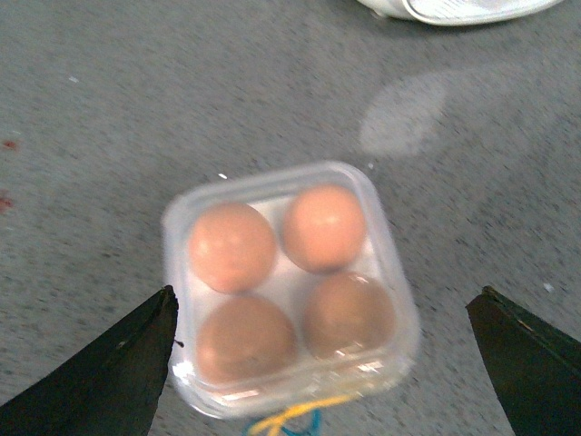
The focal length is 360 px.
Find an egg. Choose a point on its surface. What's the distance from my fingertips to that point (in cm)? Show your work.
Where the fingertips would meet: at (321, 300), depth ≈ 10.2 cm
Egg: at (232, 241), depth ≈ 15.1 cm
Forward = object depth - fingertip depth = 15.1 - 10.2 = 4.9 cm
Right of the fingertips ≈ -3.3 cm
Down from the fingertips ≈ -1.4 cm
Straight-line distance = √(forward² + right² + down²) = √(4.9² + (-3.3)² + (-1.4)²) = 6.1 cm
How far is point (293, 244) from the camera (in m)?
0.164
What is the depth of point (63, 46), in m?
0.293
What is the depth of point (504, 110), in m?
0.258
